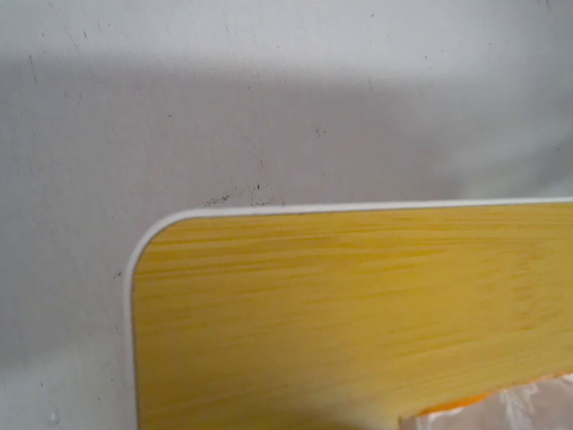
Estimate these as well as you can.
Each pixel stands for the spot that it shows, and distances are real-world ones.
spatial distance point column 539, row 417 to point column 398, row 386:
5.5 cm
point column 539, row 417 depth estimate:
11.9 cm
point column 61, row 257 ↔ point column 552, row 211 distance:
17.3 cm
